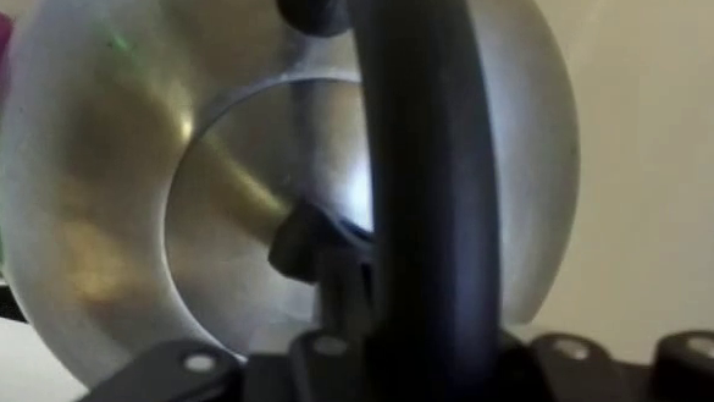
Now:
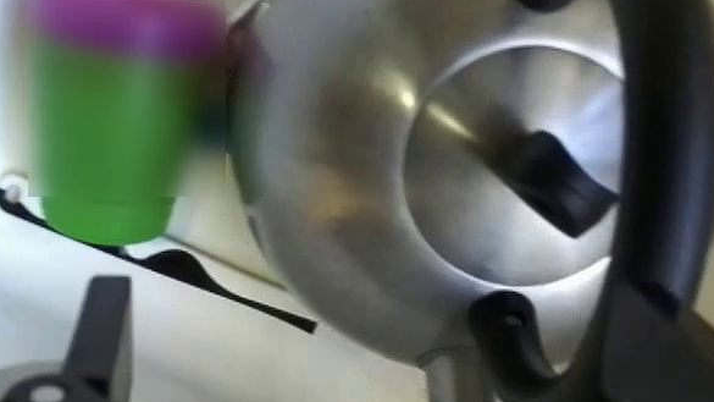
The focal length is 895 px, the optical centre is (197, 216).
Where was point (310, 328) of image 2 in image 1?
hidden
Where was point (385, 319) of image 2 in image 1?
hidden
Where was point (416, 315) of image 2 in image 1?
hidden
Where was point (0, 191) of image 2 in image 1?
out of view
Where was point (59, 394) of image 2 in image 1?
on the gripper
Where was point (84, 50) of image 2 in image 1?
out of view
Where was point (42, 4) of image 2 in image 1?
out of view
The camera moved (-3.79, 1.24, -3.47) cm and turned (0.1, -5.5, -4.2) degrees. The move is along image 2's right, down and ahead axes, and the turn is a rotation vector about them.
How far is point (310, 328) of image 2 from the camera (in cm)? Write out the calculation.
Same point in image 1: hidden, so can't triangulate
Depth by eye ≈ 42.6 cm
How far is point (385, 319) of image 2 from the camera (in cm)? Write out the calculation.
Same point in image 1: hidden, so can't triangulate
Depth by eye ≈ 27.7 cm
